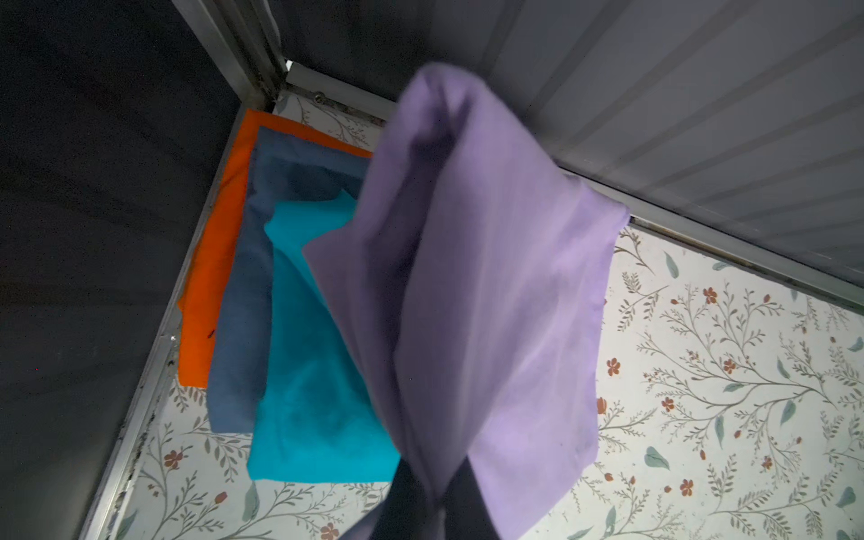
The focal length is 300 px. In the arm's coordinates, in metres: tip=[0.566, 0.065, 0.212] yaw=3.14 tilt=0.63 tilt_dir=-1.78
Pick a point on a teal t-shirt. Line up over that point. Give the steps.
Teal t-shirt: pixel (317, 374)
Where the gripper would land: (429, 445)
Offset right in the picture ≈ -0.054 m
Offset up in the picture ≈ 0.005 m
Picture right, in the arm's axes = (cos(yaw), sin(yaw)) = (cos(3.14), sin(3.14)) = (-1.000, 0.002)
Picture up, in the arm's axes = (-sin(yaw), cos(yaw)) = (-0.002, -1.000)
Move = offset right × picture right + offset up × picture up = -0.054 × (-1.000, 0.002) + 0.005 × (-0.002, -1.000) = (0.054, -0.005) m
Goal = tip + move = (0.566, 0.065) + (0.054, -0.005) = (0.620, 0.060) m
Distance to move = √(0.054² + (-0.005)²) = 0.054 m
Already lined up (within 0.02 m)? 0.054 ≥ 0.02, so no
